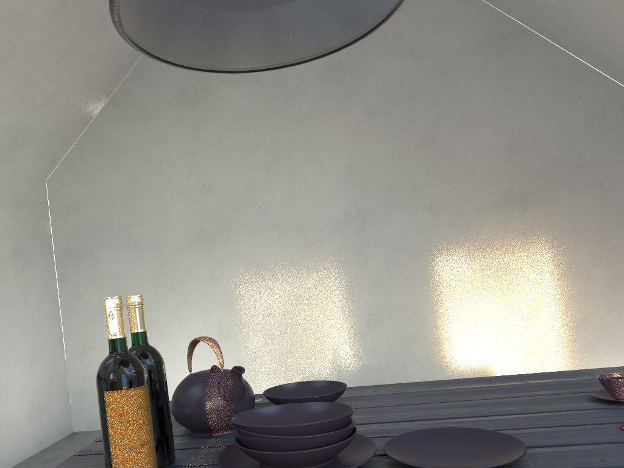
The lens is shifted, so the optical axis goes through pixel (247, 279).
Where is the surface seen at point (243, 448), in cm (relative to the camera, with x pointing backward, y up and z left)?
(-93, -30, 1)

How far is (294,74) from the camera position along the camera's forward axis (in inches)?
182

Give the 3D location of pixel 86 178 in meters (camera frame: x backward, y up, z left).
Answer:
(-4.94, 0.93, 1.47)

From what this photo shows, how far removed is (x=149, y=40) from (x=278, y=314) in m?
3.86

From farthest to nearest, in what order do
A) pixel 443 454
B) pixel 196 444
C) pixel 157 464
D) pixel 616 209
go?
pixel 616 209 → pixel 196 444 → pixel 157 464 → pixel 443 454

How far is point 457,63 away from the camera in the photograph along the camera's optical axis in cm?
439

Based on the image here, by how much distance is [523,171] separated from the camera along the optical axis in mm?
4307

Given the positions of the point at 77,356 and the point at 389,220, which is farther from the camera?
the point at 77,356

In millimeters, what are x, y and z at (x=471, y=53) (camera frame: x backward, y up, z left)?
(-4374, 1856, -1868)

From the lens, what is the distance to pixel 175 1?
0.87 meters

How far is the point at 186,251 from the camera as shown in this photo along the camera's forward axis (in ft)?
15.7

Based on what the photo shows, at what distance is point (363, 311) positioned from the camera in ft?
14.8

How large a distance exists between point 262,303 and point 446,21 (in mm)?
2813

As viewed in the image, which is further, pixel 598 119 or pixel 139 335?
pixel 598 119

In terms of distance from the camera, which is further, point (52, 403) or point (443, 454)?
point (52, 403)

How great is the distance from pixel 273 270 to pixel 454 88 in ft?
7.02

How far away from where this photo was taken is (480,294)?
4358mm

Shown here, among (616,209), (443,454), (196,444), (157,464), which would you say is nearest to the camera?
(443,454)

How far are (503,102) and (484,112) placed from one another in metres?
0.16

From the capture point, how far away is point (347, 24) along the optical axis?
2.93 ft

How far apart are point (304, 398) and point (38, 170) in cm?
420

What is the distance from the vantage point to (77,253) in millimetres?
4953

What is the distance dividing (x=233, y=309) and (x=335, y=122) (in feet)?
6.05
